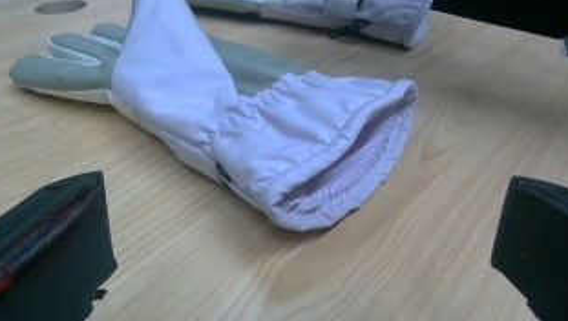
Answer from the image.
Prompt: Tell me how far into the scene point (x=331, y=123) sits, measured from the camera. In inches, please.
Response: 7.0 inches, roughly.

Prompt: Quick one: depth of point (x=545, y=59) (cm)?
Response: 32.0 centimetres.

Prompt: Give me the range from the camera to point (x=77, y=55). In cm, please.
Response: Maybe 25.4 centimetres.

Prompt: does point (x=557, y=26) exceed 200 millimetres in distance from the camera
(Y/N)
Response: Y.

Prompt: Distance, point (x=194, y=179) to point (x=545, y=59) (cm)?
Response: It comes to 29.1 centimetres.

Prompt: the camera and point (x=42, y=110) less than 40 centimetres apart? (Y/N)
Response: Y.

